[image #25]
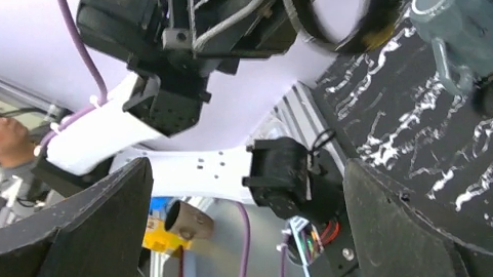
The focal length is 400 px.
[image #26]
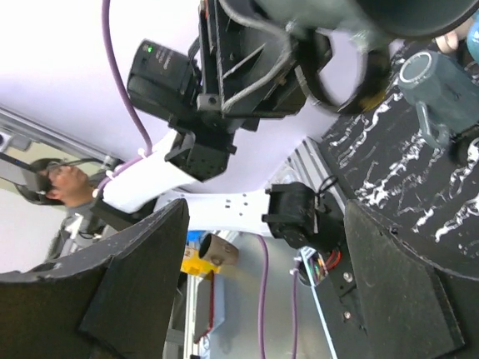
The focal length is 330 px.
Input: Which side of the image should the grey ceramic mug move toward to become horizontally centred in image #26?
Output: left
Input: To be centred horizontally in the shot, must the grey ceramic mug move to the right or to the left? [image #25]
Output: left
